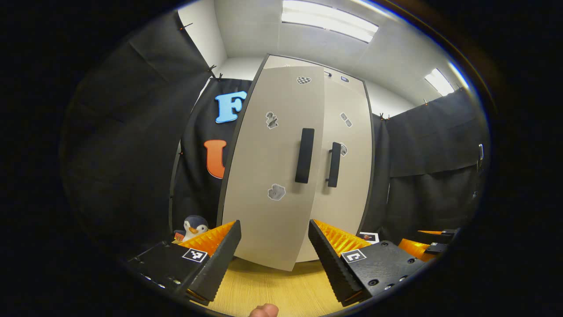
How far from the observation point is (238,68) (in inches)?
58.54

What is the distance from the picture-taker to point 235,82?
3.304 feet

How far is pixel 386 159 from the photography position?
99.9cm

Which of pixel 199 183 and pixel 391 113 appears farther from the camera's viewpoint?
pixel 391 113

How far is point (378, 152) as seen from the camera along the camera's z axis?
3.376 feet

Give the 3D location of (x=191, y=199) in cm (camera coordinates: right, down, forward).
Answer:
(-63.3, 32.0, 82.8)

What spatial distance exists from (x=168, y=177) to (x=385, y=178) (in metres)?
1.72

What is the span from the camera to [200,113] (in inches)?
34.36

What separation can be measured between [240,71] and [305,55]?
1004mm

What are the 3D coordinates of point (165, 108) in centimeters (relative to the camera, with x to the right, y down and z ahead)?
(-73.7, -37.9, 61.9)

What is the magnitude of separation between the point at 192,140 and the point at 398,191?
5.687 ft

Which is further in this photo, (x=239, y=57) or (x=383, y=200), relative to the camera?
(x=239, y=57)

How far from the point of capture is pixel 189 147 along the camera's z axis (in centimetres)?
82.7

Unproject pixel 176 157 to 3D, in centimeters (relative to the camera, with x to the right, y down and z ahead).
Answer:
(-74.9, -2.0, 82.0)

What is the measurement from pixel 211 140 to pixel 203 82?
0.68 metres

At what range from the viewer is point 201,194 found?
83.5 cm

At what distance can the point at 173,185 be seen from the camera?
2.625 ft

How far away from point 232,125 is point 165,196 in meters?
0.75

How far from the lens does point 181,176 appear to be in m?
0.83

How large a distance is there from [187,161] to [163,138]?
0.25 m
